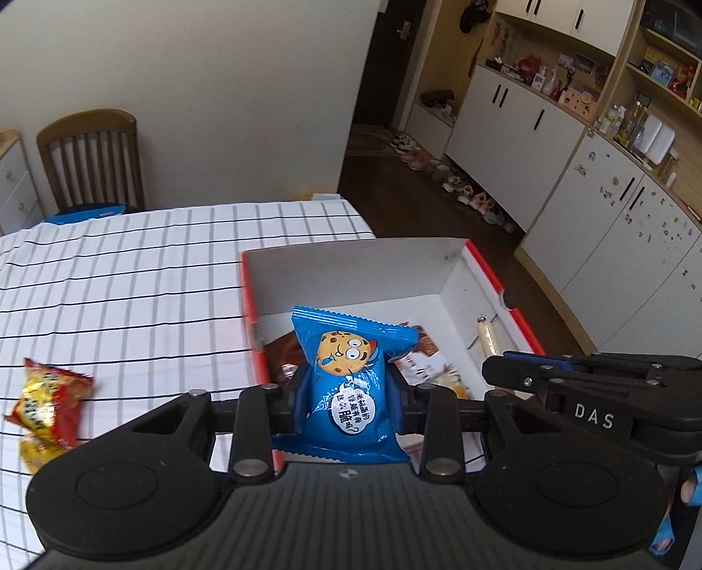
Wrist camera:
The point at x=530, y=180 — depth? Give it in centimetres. 165.5 centimetres.
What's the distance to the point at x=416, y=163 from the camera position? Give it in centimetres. 239.4 centimetres.
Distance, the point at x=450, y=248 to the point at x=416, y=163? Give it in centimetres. 224.8 centimetres.
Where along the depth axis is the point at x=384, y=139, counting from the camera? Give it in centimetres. 266.2 centimetres.
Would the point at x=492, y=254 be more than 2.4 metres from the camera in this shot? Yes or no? No.
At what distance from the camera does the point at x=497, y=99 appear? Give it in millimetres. 1708 millimetres.
